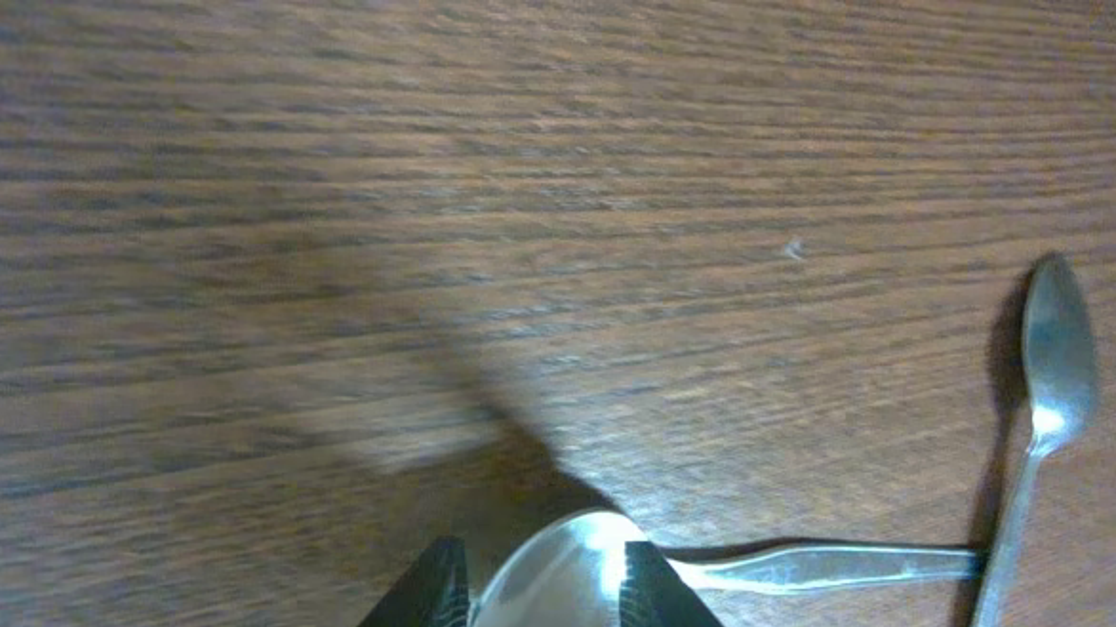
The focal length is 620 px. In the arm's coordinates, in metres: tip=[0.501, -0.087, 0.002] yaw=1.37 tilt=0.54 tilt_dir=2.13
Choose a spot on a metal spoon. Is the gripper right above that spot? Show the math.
Metal spoon: at (1059, 343)
Spot straight below the gripper: (517, 551)
Gap right in the picture ≈ 0.145 m
Gap up in the picture ≈ 0.030 m
Picture right, in the arm's axes = (cos(yaw), sin(yaw)) = (cos(1.37), sin(1.37)) = (0.199, 0.980)
Picture up, in the arm's axes = (-sin(yaw), cos(yaw)) = (-0.980, 0.199)
Move = gap right × picture right + gap up × picture up = 0.145 × (0.199, 0.980) + 0.030 × (-0.980, 0.199) = (-0.001, 0.148) m
Goal = tip + move = (0.501, -0.087) + (-0.001, 0.148) = (0.500, 0.061) m
Distance to move = √((-0.001)² + 0.148²) = 0.148 m
Lined up (within 0.02 m)? 0.148 ≥ 0.02, so no
